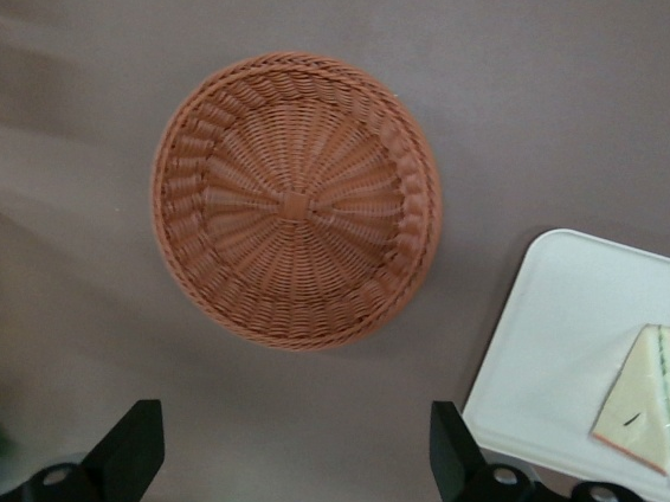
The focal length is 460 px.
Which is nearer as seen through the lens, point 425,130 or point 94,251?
point 425,130

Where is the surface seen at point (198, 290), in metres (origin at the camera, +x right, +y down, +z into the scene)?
(-0.146, 0.042, 0.490)

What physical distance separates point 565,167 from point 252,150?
1.038 feet

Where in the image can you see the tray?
(569, 324)

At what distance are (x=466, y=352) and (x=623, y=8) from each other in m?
0.364

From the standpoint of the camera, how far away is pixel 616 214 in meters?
0.458

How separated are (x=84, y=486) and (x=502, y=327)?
0.462 m

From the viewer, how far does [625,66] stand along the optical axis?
42.9cm

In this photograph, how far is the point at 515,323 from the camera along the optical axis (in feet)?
1.622

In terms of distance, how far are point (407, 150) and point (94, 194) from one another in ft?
1.210

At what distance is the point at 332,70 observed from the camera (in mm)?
413

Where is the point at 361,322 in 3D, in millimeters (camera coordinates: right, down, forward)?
(27, 73, 466)

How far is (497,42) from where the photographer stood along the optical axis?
440 mm

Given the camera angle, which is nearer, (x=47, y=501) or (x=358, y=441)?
(x=47, y=501)

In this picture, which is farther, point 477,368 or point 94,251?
point 94,251

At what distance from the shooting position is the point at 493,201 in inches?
18.58

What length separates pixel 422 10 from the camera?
44.4 cm

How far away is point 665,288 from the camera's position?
46.4 cm
